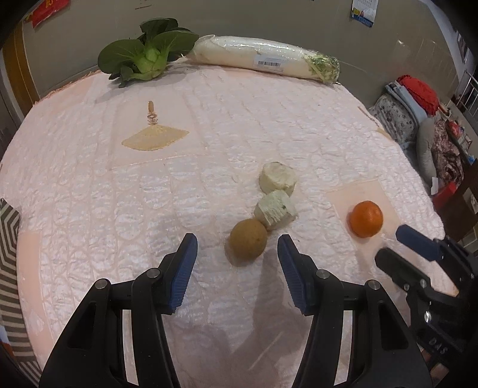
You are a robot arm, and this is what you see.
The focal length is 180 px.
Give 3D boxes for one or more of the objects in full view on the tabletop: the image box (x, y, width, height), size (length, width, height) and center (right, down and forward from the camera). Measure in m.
brown round fruit: [229, 219, 38, 41], [0.024, 0.023, 0.022], [0.005, 0.033, 0.123] m
wrapped white radish: [254, 190, 43, 40], [0.025, 0.023, 0.025], [0.025, 0.016, 0.134] m

